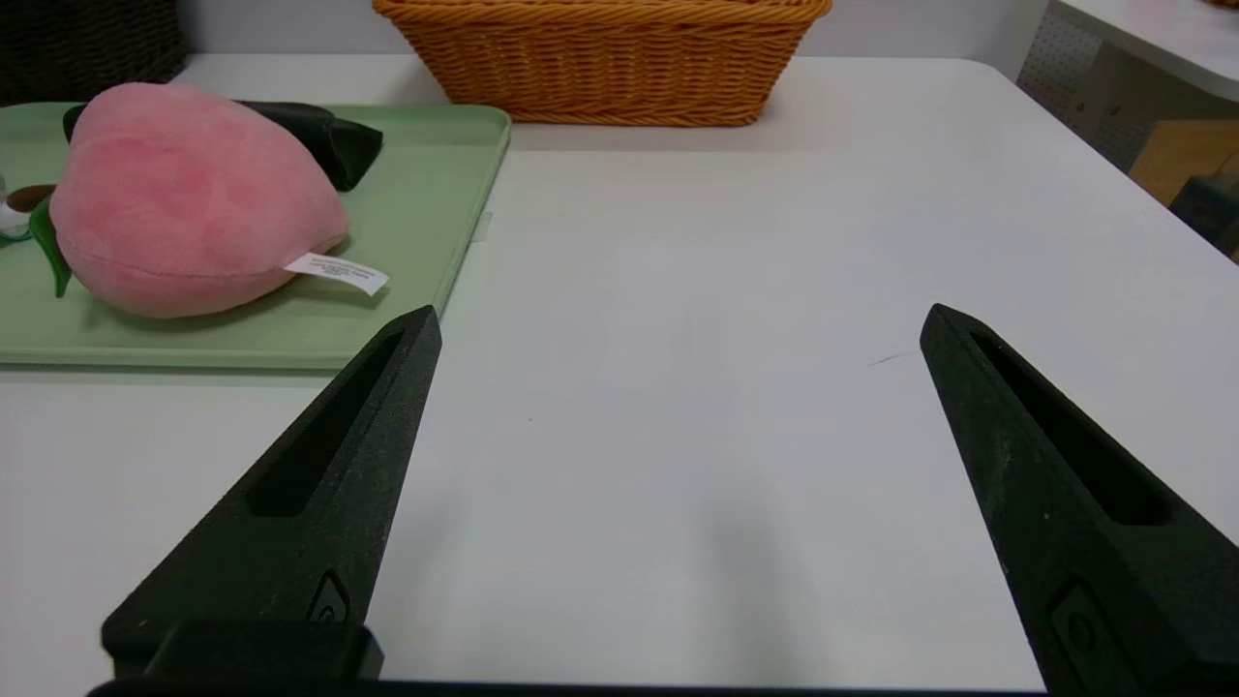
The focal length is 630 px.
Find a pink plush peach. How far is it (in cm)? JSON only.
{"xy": [188, 197], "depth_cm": 24.3}
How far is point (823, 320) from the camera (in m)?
0.285
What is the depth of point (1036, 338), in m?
0.277
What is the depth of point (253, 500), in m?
0.075
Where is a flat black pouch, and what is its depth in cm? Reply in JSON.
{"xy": [330, 140], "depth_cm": 35.6}
